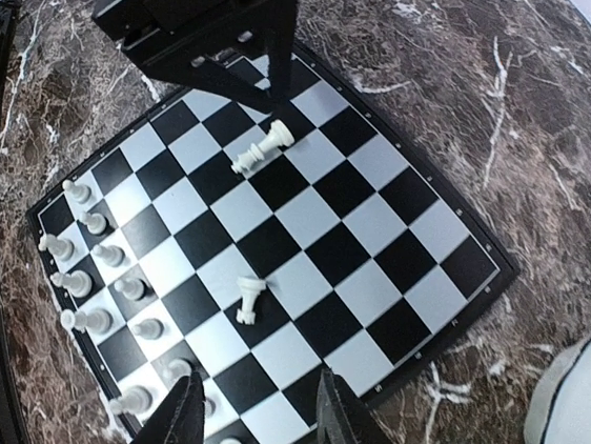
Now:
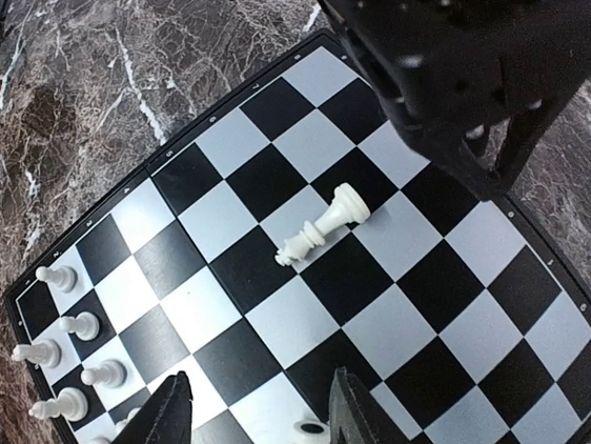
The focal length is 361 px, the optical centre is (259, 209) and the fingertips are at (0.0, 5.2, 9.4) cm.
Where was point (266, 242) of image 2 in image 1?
[227, 160]
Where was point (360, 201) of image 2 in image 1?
[287, 131]
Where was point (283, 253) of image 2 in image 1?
[236, 163]
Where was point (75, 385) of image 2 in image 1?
[83, 269]
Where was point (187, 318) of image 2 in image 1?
[171, 211]
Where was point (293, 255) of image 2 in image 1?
[243, 165]
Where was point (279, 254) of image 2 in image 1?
[233, 164]
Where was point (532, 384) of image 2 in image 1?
[418, 263]
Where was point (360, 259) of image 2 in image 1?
[288, 170]
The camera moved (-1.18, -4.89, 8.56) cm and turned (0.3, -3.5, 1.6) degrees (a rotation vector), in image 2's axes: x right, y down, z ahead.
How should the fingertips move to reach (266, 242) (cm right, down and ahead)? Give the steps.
Same point in image 1: (227, 160)
Lens distortion: small
Corrected for the turn = (227, 160) rotated by (-0.3, 3.5, -1.6) degrees = (248, 163)
Disparity in y = 163 − 242 = -79 px
Pixels from centre = 163 − 209 = -46 px
Depth = (focal length × move down − pixels from centre × move ahead) ÷ disparity = (361 × (-4.89) − (-46) × 8.56) ÷ (-79) = (-1765.29 − (-393.76)) ÷ (-79) = -1371.53 ÷ (-79) = 17.4 cm
Right of the camera = (x − centre x) × depth ÷ focal length = (266 − 259) × 17.4 ÷ 361 = 0.3 cm
Down from the camera = (y − centre y) × depth ÷ focal length = (242 − 209) × 17.4 ÷ 361 = 1.6 cm
From the fingertips = (right, down, depth) − fingertips = (0.3, 1.6, 17.4) − (0.0, 5.2, 9.4) = (0.3, -3.6, 8.0) cm
Would closing now pinch that exact spot? no
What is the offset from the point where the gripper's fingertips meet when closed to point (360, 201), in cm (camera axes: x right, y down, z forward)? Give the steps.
Same point in image 1: (287, 131)
Lens distortion: small
Corrected for the turn = (287, 131) rotated by (-0.3, 3.5, -1.6) degrees = (307, 131)
Disparity in y = 131 − 201 = -70 px
Pixels from centre = 131 − 209 = -78 px
Depth = (focal length × move down − pixels from centre × move ahead) ÷ disparity = (361 × (-4.89) − (-78) × 8.56) ÷ (-70) = (-1765.29 − (-667.68)) ÷ (-70) = -1097.61 ÷ (-70) = 15.7 cm
Right of the camera = (x − centre x) × depth ÷ focal length = (360 − 259) × 15.7 ÷ 361 = 4.4 cm
Down from the camera = (y − centre y) × depth ÷ focal length = (201 − 209) × 15.7 ÷ 361 = -0.3 cm
From the fingertips = (right, down, depth) − fingertips = (4.4, -0.3, 15.7) − (0.0, 5.2, 9.4) = (4.4, -5.5, 6.3) cm
Would closing now pinch that exact spot? no
